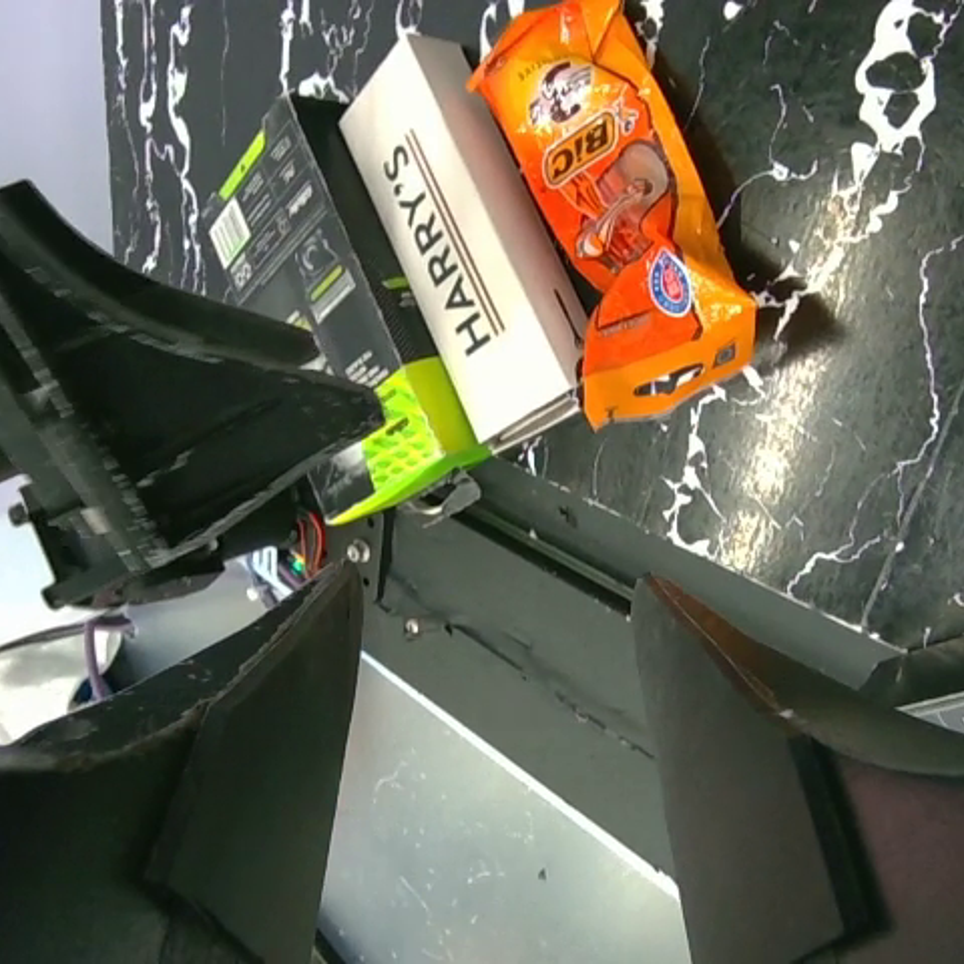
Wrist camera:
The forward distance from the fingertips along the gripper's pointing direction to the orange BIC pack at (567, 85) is 22.5 centimeters.
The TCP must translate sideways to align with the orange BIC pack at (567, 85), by 2.9 centimeters right.
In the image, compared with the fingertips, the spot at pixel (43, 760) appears lower.
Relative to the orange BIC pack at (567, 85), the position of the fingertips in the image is lower.
